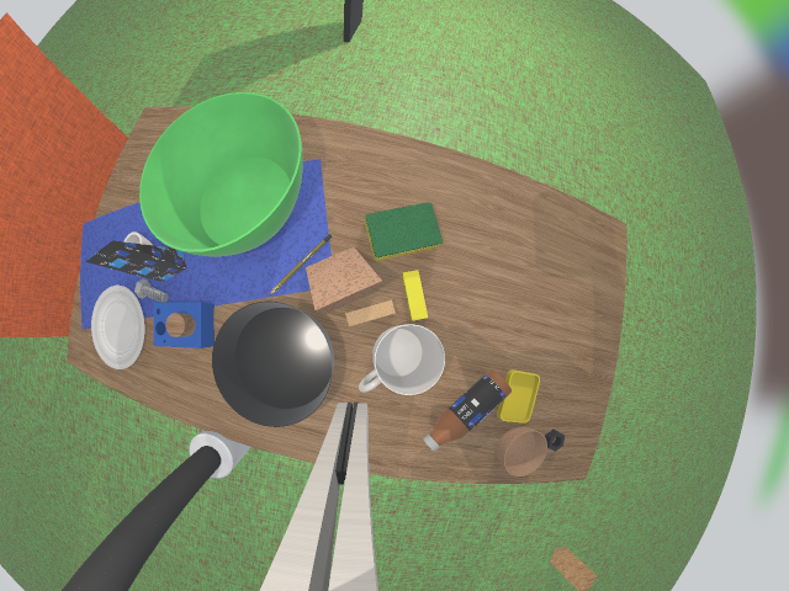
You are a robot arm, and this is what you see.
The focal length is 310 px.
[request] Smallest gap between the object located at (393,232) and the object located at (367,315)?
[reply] 70 millimeters
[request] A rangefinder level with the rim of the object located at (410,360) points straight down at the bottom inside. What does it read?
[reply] 109 millimeters
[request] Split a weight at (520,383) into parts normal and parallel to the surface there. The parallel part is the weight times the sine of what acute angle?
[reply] 0 deg
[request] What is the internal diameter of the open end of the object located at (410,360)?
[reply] 92 millimeters
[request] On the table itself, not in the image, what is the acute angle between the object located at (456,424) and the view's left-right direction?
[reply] 39 deg
